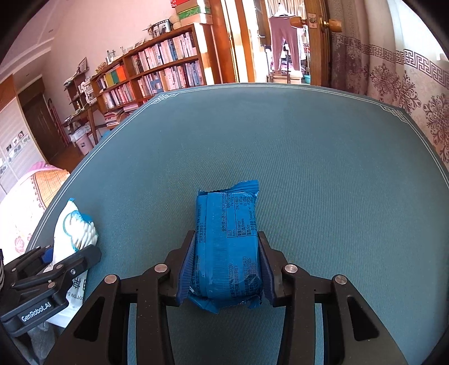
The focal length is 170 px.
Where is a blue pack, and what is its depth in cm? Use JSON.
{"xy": [226, 278], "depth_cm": 8.9}
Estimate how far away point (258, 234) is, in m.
0.108
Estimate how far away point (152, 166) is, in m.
0.214
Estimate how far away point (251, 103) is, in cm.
29.0
